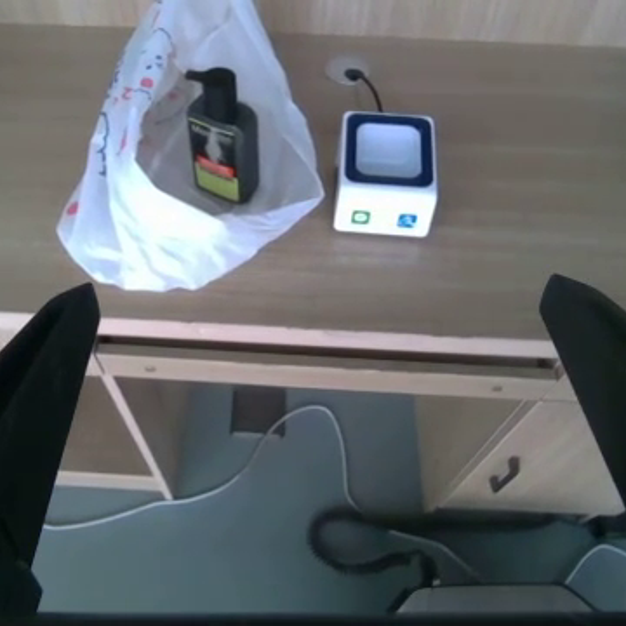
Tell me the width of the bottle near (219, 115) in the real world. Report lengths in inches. The real width of the bottle near (219, 115) is roughly 2.6 inches.
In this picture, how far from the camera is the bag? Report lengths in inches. From the lens, the bag is about 18.6 inches away.
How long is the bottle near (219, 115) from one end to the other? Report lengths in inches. In the real world, the longest dimension of the bottle near (219, 115) is about 5.0 inches.
